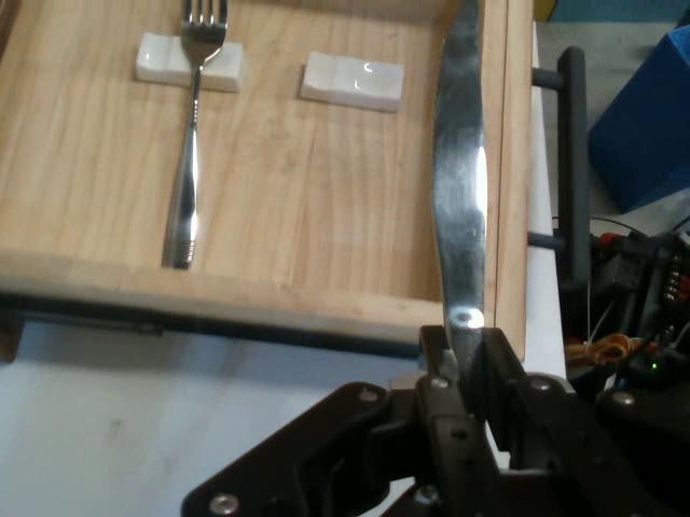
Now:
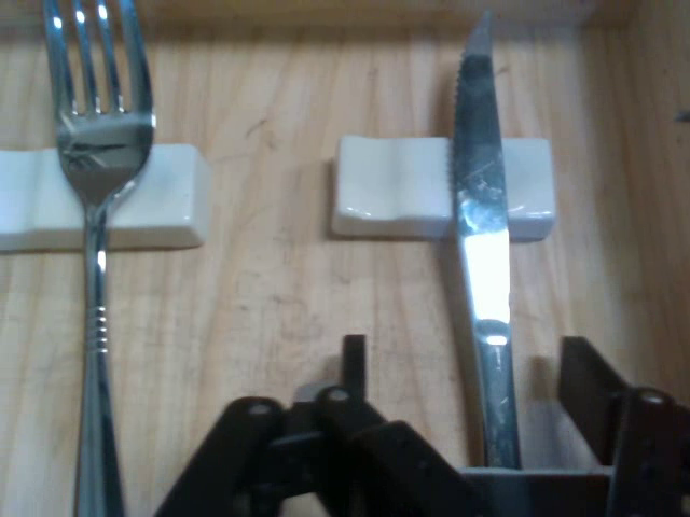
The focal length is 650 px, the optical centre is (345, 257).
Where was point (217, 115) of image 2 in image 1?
[252, 35]
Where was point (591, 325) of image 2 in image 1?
[410, 155]
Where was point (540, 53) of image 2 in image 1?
[414, 30]
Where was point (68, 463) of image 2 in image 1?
[171, 172]
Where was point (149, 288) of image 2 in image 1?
[212, 107]
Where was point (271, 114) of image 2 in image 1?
[278, 39]
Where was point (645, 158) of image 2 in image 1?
hidden
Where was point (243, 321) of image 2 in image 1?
[254, 127]
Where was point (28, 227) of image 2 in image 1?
[163, 69]
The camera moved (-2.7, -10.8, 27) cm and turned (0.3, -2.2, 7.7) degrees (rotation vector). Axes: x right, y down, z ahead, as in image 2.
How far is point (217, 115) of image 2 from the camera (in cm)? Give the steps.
In image 1: (252, 35)
Lens distortion: small
Without the rotation = (252, 35) rotated by (-0.3, 2.2, -7.7) degrees = (249, 53)
Parallax in y = 53 - 115 = -62 px
Pixels from centre = 53 - 257 = -204 px
Depth = (focal length * move down - pixels from centre * move ahead) / parallax = (650 * (-10.8) - (-204) * 27) / (-62) = (-7020 - (-5508)) / (-62) = -1512 / (-62) = 24.4 cm
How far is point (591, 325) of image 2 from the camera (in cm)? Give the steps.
In image 1: (410, 155)
Lens distortion: small
Without the rotation = (410, 155) rotated by (-0.3, 2.2, -7.7) degrees = (421, 149)
Parallax in y = 149 - 325 = -176 px
Pixels from centre = 149 - 257 = -108 px
Depth = (focal length * move down - pixels from centre * move ahead) / parallax = (650 * (-10.8) - (-108) * 27) / (-176) = (-7020 - (-2916)) / (-176) = -4104 / (-176) = 23.3 cm
